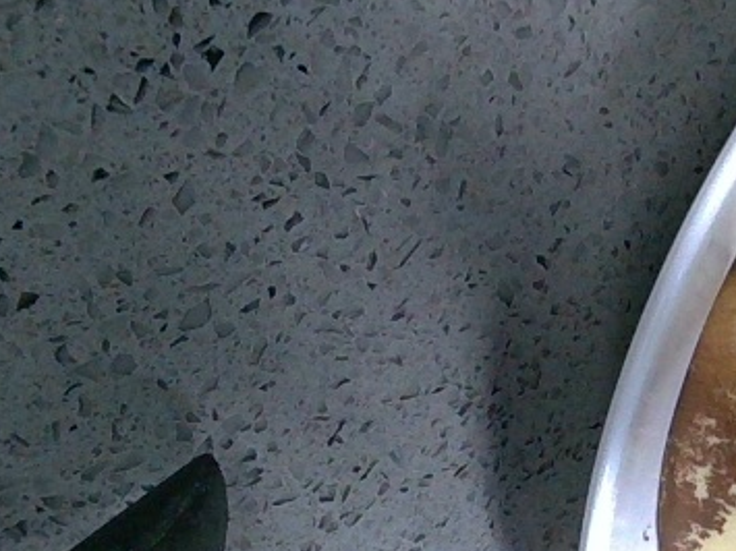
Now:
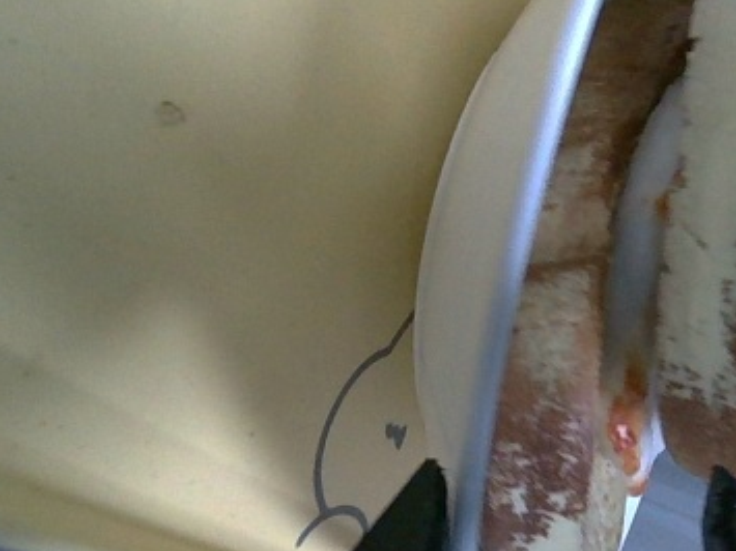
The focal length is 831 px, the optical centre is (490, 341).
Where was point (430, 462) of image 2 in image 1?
on the gripper
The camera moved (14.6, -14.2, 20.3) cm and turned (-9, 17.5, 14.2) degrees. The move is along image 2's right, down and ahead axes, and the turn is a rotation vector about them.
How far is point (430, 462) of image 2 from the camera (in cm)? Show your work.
Same point in image 1: it moves with the camera, so can't triangulate
Depth by eye ≈ 9.9 cm
